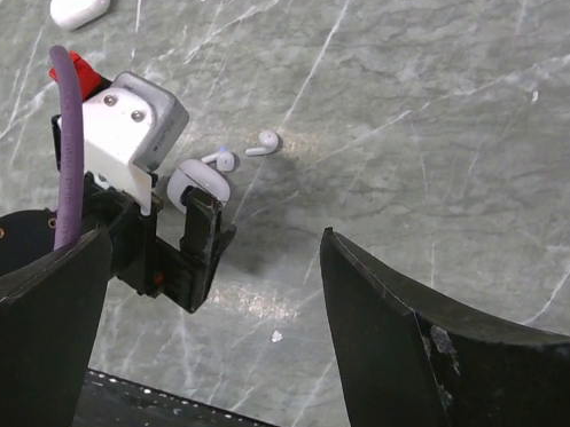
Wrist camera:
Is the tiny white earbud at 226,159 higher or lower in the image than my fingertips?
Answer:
higher
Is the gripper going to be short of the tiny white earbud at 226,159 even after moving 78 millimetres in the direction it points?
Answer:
yes
